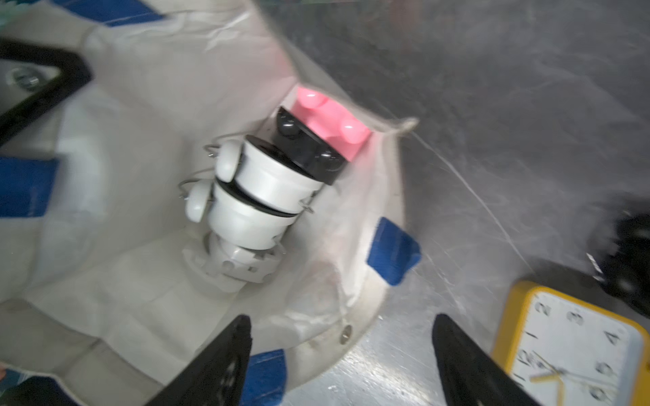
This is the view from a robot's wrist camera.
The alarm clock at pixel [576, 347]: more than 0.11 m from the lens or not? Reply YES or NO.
YES
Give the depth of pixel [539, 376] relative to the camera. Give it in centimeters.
22.0
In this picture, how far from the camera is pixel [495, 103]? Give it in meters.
0.312
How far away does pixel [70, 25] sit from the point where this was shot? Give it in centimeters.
13.5
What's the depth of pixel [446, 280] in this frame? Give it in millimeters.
294
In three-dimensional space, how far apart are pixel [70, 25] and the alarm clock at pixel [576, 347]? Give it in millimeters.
455
